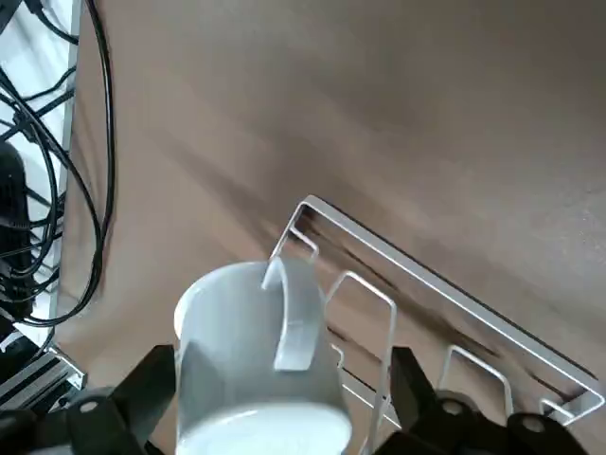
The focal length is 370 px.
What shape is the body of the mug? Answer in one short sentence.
The mug's body is roughly cylindrical.
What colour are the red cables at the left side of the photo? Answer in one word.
Black
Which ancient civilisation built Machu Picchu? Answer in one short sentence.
The Inca built Machu Picchu.
Could you estimate how far the white cup at pixel 261,364 is from the camera in centimeters? A rough figure will do.
12
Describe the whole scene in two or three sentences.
A pale mug is near a white wire rack on a plain brownish surface. Dark gripper fingers reach in from the bottom edge. A bundle of cables and some equipment are at the left.
